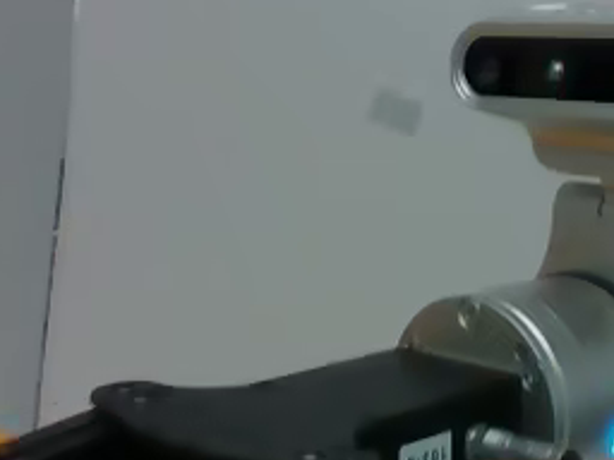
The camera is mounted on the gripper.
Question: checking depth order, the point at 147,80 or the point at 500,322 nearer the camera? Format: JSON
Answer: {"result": "point at 500,322"}

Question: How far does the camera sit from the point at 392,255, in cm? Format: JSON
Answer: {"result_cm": 87.4}

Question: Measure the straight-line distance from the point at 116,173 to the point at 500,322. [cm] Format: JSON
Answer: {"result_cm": 56.5}

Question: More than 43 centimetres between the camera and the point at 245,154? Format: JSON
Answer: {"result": true}

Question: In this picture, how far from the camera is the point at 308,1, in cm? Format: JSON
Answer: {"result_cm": 87.1}

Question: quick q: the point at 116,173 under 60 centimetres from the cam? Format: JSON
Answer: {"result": false}

